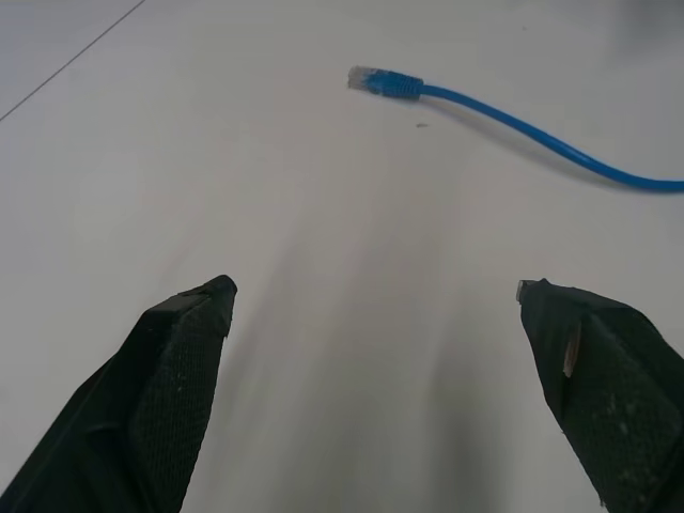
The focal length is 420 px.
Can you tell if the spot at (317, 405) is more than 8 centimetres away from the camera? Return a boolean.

true

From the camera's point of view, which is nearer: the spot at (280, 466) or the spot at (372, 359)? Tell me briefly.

Pretty sure it's the spot at (280, 466).

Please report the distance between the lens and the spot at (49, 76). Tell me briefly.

The camera is 26.7 centimetres from the spot at (49, 76).

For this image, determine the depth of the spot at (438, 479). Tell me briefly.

Around 13.2 centimetres.

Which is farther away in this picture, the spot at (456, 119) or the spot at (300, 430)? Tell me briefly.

The spot at (456, 119), I'd say.

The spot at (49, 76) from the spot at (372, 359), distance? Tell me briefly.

Best guess: 27.6 centimetres.

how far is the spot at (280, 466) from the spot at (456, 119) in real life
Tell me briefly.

It's about 17.5 centimetres.

